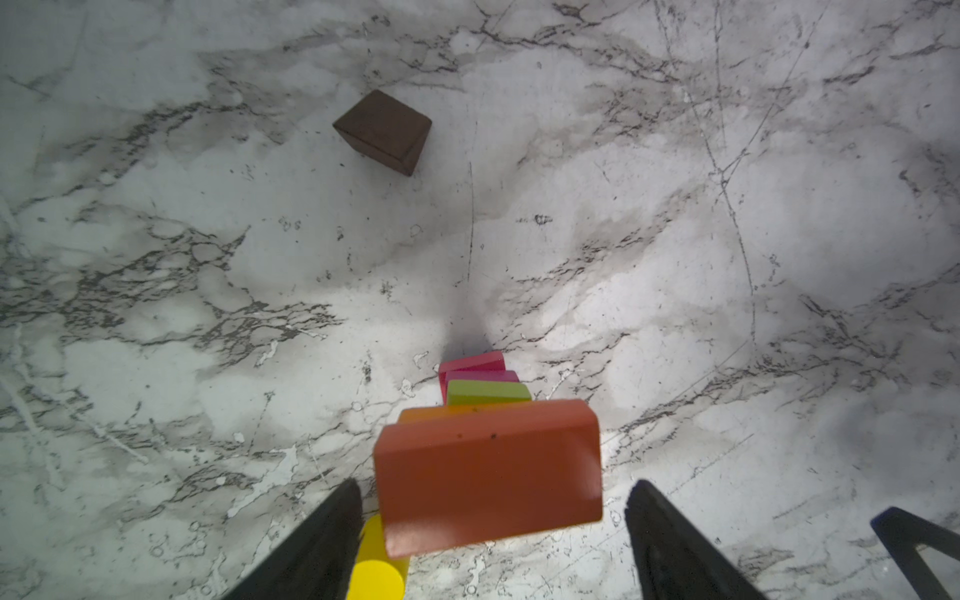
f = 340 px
Input: Any idea how far the orange-red slab located at (488, 473) is from the dark brown block located at (383, 130)? Use mm.
Output: 131
Input: At what distance from the camera does the dark brown block appear? Use mm.
Output: 141
Input: Along the viewing direction, how far away is the orange-red slab? Use mm.
Output: 88
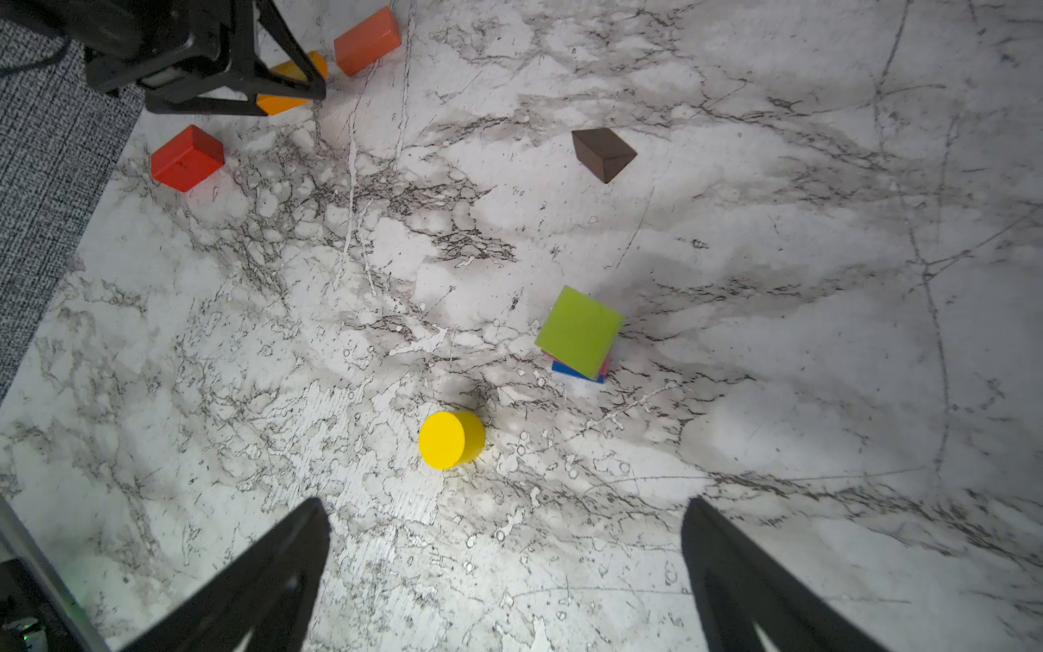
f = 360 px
Input: Any idea how far the yellow cylinder located at (451, 439) is from the tower located at (580, 332)? Use mm.
Output: 96
Input: At what distance from the camera does the dark brown cube appear? Use mm.
Output: 218
Input: Along the viewing direction, how far away is the tower? Use mm.
Output: 163
